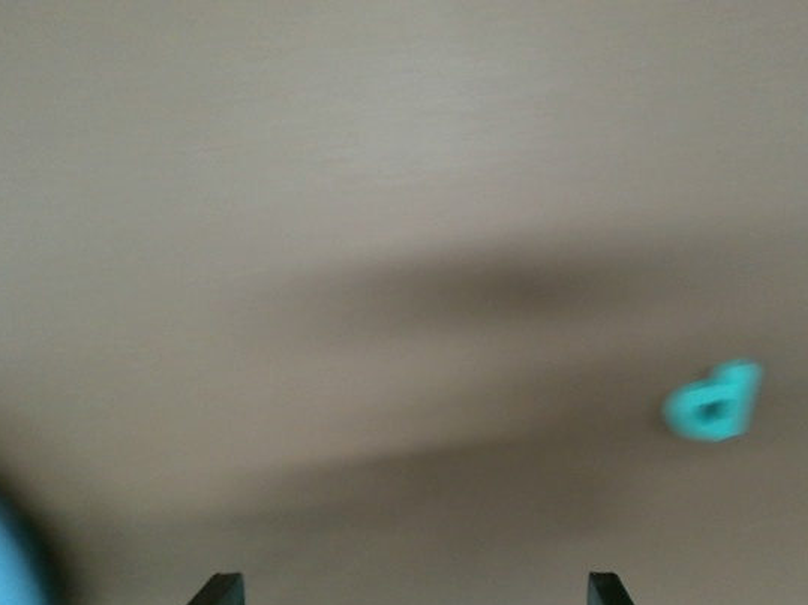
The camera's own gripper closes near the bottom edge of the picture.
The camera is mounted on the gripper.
[request] How much more must the gripper move forward for its fingers to be level with the blue plate at (0, 584)? In cm, please. Tell me briefly.
[reply] Roughly 7.3 cm.
[request] For alignment with the blue plate at (0, 584), is a left correction of the hand required?
[reply] Yep.
[request] Along the gripper's own up/down axis, how far is the blue plate at (0, 584) from the gripper's pointing line? In cm, please. Tell me briefly.
[reply] It's 3.6 cm down.
